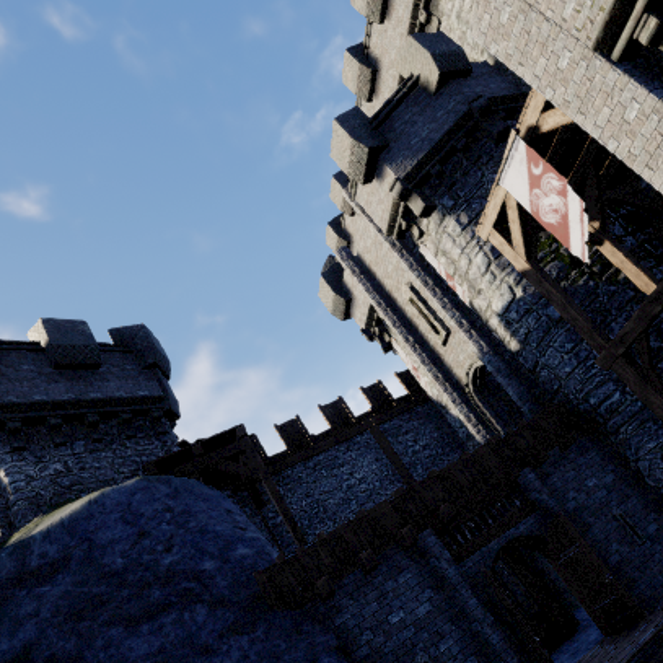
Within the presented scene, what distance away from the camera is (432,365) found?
736 inches

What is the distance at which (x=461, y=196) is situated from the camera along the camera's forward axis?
1623 centimetres

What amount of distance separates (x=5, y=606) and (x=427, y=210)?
47.0 feet

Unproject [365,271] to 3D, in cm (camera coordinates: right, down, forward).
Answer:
(154, -233, 2164)

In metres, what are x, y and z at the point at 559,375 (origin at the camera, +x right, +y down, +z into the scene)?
(6.38, 1.24, 13.74)

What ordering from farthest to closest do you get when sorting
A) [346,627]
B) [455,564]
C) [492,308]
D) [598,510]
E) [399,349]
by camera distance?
[399,349] → [492,308] → [598,510] → [455,564] → [346,627]

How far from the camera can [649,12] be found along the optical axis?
285 inches

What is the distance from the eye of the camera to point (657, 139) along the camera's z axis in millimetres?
7367

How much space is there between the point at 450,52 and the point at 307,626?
54.2ft

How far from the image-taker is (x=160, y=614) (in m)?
9.24

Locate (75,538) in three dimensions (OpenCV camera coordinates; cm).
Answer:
(-524, 437, 1121)

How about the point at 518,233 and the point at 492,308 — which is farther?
the point at 492,308

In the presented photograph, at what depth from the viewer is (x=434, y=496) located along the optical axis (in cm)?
1144

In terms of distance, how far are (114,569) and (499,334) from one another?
11.6 m

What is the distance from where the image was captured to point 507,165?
11154 mm

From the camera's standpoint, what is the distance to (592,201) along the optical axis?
41.8 feet

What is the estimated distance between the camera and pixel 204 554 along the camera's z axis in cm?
1061

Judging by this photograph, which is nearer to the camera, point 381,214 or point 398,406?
point 381,214

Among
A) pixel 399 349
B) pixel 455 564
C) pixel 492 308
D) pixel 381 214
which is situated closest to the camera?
pixel 455 564

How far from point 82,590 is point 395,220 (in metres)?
13.6

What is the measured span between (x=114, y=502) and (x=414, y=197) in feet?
39.2

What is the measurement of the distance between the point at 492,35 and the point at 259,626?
1137cm

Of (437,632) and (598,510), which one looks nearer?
(437,632)
